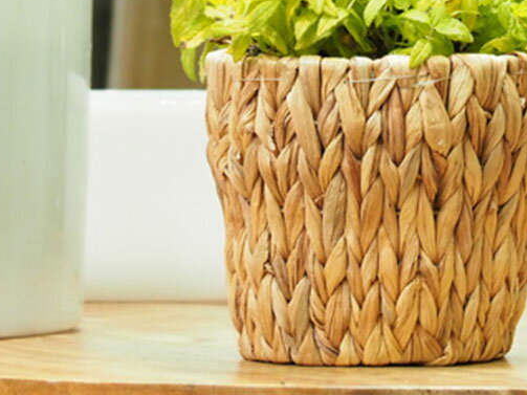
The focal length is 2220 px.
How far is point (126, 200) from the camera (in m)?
1.270
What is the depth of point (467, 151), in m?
0.977
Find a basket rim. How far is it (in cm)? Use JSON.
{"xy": [397, 57], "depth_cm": 97.4}
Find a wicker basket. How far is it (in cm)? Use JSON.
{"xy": [382, 202], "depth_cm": 97.0}
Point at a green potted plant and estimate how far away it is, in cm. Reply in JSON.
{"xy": [382, 73], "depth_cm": 97.1}
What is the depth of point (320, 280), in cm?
97.6
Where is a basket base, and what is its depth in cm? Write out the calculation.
Pixel: (348, 360)
Edge pixels: (241, 354), (503, 356)
Size in the image = √((503 − 241)² + (356 − 354)²) = 262 px
True size ≈ 11.6 cm
Distance from the camera = focal length × true size ÷ size in the image = 2220 × 11.6 ÷ 262 = 98.3 cm
